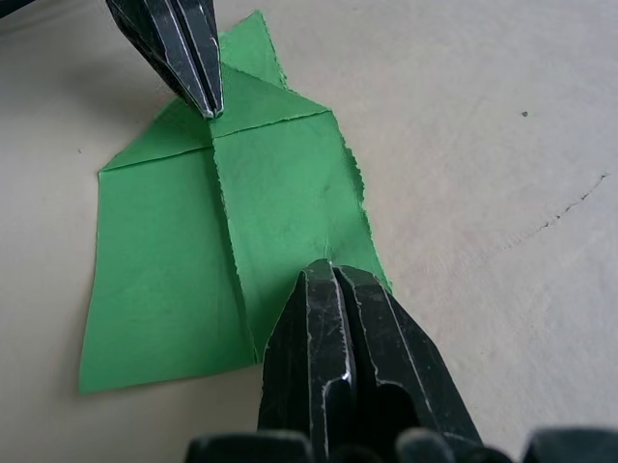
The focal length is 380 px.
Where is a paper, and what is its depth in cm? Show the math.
Location: (217, 209)
Endpoints: (93, 291), (340, 134)
Size in pixels = sqrt((340 - 93)^2 + (291 - 134)^2) = 293 px
Real size: about 9.4 cm
Depth = focal length * real size / size in pixels = 380 * 9.4 / 293 = 12.2 cm
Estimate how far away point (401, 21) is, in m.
0.16
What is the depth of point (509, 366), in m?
0.09
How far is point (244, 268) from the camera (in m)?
0.11
